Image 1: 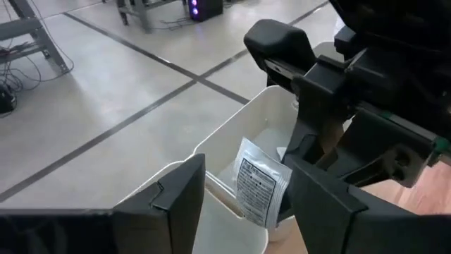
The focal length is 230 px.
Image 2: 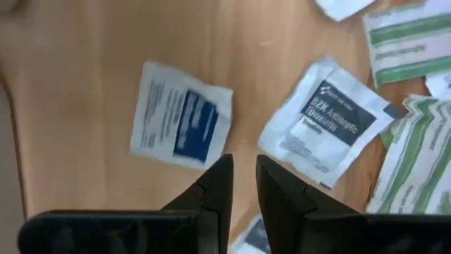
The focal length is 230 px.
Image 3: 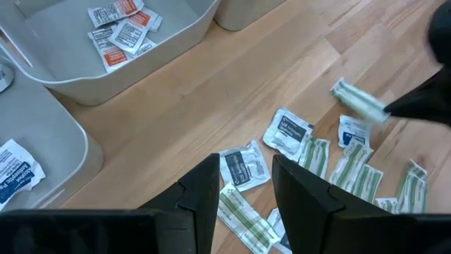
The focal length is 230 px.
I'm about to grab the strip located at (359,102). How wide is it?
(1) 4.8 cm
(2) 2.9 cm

2

